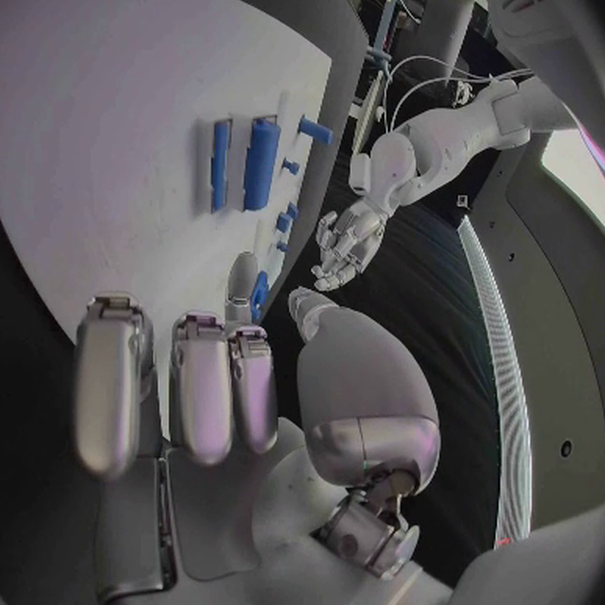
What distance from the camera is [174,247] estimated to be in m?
0.130

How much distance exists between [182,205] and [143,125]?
0.055 m

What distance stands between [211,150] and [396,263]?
1672 millimetres

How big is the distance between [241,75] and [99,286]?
147 millimetres

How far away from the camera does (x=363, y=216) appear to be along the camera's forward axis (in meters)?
0.356

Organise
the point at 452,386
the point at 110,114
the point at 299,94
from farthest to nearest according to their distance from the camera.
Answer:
the point at 452,386 → the point at 299,94 → the point at 110,114

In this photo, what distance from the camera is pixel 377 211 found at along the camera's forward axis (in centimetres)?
36.3

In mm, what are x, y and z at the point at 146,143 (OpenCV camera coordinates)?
(-77, -66, 75)

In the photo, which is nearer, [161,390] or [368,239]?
[161,390]

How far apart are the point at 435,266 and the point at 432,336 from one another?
762mm

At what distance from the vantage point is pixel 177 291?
150 mm

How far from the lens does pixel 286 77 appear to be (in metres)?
0.164

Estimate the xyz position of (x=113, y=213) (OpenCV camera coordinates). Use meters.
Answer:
(-0.093, -0.036, 0.073)

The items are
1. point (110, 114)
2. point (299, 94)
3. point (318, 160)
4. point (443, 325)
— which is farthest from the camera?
point (443, 325)

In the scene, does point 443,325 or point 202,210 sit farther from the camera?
point 443,325

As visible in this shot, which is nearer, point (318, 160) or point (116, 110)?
point (116, 110)

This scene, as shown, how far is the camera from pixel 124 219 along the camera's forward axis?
0.081 m

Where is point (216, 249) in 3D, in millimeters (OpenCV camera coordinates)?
(-81, -41, 185)

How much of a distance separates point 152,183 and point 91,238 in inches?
1.67

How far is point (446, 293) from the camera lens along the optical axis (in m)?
1.544

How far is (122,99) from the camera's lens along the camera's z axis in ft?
0.172

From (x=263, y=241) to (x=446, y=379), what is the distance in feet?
4.220

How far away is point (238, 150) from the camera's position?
0.431 feet
